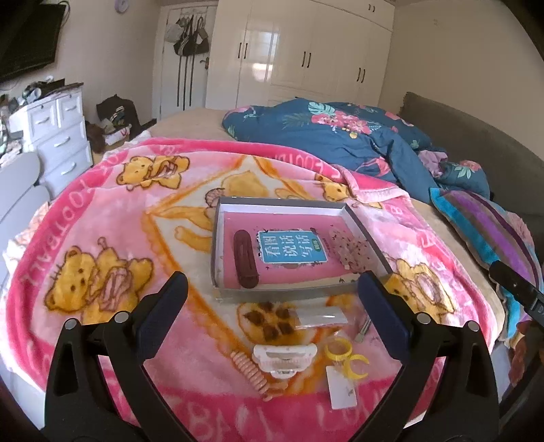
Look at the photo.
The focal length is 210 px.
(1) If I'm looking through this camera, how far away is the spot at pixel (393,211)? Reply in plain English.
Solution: From the lens, the spot at pixel (393,211) is about 57.2 cm away.
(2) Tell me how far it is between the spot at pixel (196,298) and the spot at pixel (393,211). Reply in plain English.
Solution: The distance separating the spot at pixel (196,298) and the spot at pixel (393,211) is roughly 58.5 cm.
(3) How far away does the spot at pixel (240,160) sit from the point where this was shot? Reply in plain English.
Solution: In camera coordinates, the spot at pixel (240,160) has a depth of 62.2 cm.
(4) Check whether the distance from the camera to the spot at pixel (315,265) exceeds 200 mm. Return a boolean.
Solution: true
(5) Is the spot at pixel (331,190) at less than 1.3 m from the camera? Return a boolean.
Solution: true
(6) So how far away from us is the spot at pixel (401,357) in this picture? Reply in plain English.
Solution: The spot at pixel (401,357) appears at a camera distance of 5.4 cm.
